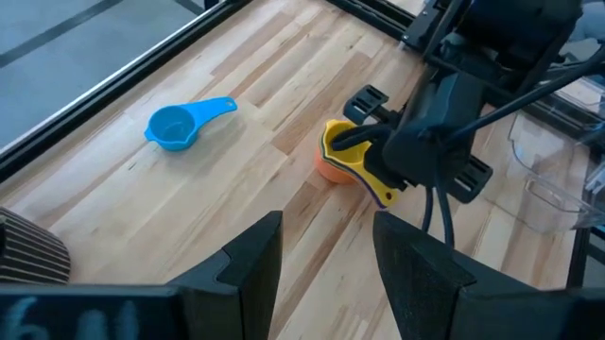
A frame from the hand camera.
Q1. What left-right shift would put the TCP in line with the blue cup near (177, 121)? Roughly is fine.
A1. left 20 cm

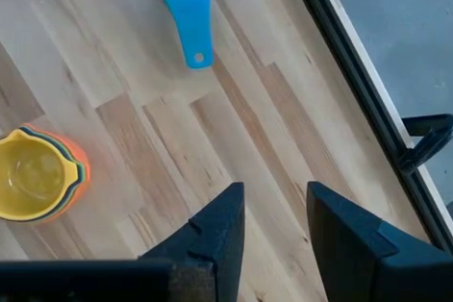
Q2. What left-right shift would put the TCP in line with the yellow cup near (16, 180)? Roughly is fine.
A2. left 23 cm

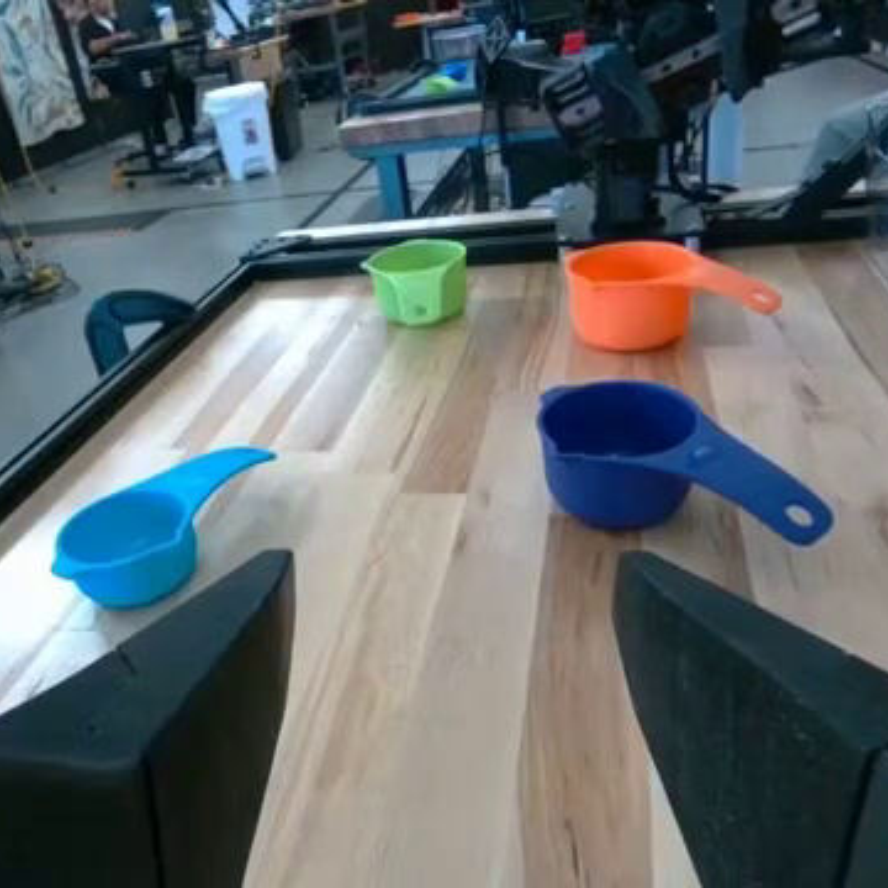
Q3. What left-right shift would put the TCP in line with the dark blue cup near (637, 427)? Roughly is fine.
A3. right 11 cm

